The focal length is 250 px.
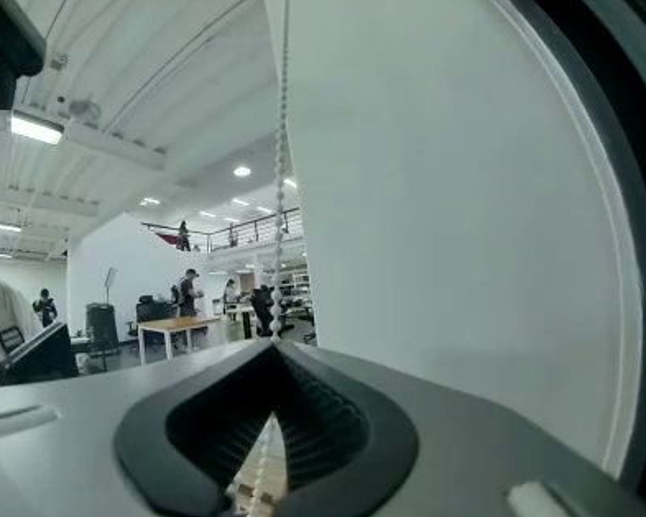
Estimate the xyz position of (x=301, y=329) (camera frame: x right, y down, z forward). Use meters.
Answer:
(-0.349, 1.230, 4.276)

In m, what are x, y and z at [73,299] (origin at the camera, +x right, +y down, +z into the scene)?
(-4.050, 0.843, 2.884)

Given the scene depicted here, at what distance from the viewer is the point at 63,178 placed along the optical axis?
1.76 metres

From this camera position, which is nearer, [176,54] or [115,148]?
[176,54]

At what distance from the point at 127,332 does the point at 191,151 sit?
378.4 cm

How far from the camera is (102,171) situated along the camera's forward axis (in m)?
1.91

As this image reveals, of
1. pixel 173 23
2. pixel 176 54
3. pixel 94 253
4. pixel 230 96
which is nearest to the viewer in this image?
pixel 173 23

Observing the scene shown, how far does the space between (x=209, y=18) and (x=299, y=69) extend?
4.426ft

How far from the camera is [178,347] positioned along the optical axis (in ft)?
11.89

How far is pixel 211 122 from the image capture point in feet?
5.60

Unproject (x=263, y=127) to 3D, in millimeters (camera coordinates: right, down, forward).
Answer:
(-404, -941, 1583)

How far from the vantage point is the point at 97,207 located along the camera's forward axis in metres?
2.52

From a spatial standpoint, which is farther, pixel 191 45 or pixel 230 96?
pixel 230 96

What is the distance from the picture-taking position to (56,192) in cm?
197.9

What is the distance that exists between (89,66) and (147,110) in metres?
0.56

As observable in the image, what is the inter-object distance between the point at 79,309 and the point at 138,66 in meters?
4.13

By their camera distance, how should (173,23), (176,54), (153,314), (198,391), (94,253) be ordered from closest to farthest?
(198,391)
(173,23)
(176,54)
(94,253)
(153,314)

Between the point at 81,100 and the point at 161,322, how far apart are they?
3.09m

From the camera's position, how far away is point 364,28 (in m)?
0.18

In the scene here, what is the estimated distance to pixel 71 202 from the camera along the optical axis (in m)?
2.24

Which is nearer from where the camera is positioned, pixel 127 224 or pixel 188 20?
pixel 188 20

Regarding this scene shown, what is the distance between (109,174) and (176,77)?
1681mm

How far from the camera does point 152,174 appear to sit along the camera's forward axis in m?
2.02
